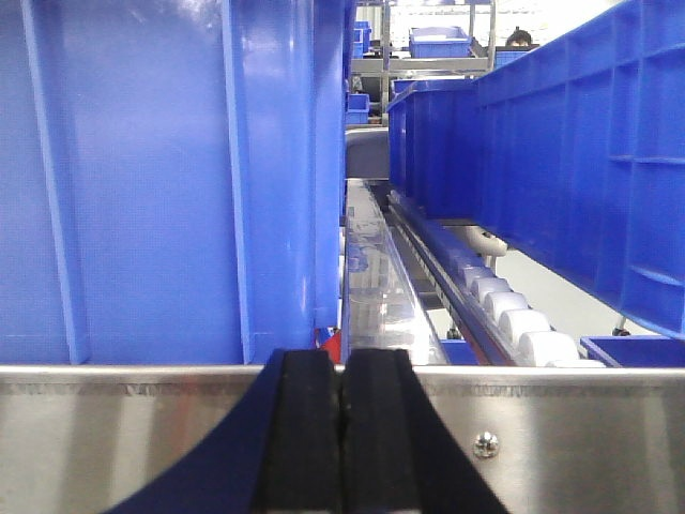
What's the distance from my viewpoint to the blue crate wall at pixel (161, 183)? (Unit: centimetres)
approx. 20.9 cm
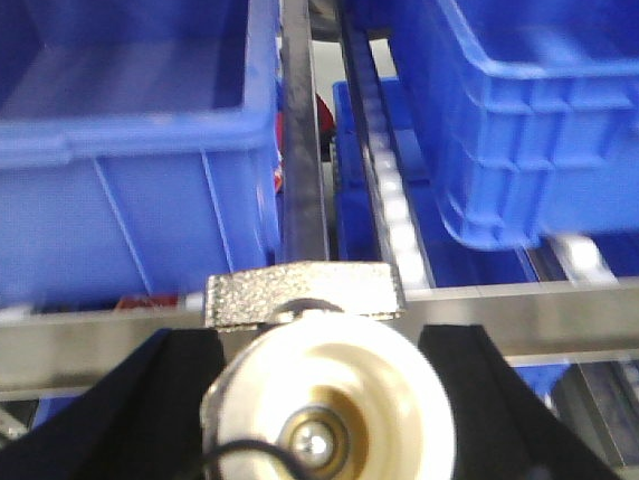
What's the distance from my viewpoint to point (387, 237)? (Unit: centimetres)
approx. 48.9 cm
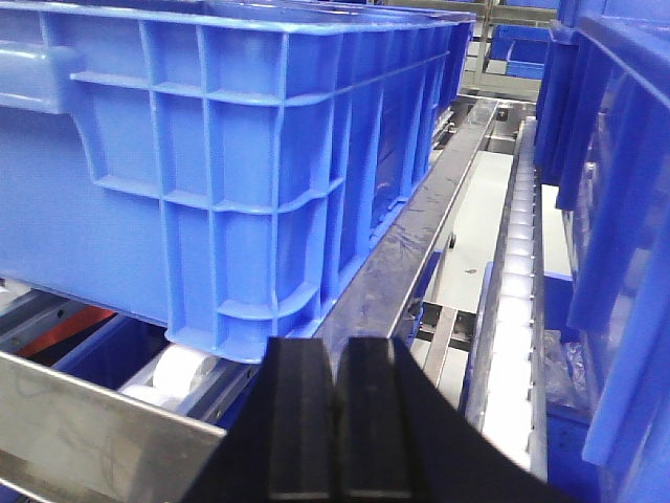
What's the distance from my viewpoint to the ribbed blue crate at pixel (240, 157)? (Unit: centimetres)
approx. 23.7 cm
